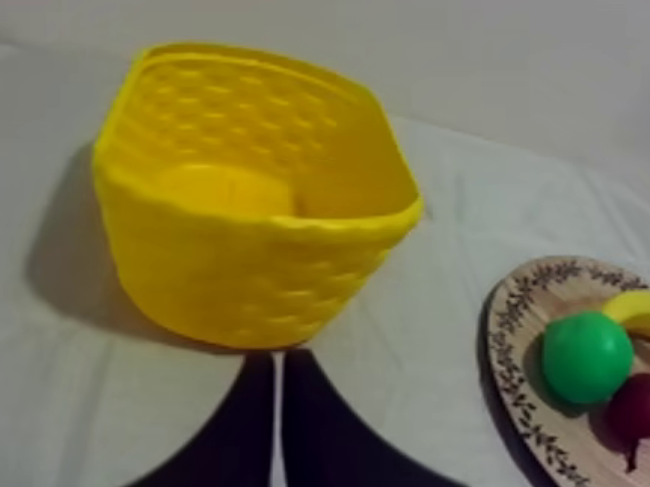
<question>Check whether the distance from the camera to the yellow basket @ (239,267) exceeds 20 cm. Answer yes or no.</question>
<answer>yes</answer>
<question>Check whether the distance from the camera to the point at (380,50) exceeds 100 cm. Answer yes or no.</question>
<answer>no</answer>
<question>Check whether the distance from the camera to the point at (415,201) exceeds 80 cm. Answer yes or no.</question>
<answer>no</answer>
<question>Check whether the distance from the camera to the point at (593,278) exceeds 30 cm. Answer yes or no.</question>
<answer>yes</answer>
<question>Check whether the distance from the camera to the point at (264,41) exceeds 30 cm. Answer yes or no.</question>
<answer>yes</answer>
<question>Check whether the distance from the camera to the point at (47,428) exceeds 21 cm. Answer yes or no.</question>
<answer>yes</answer>
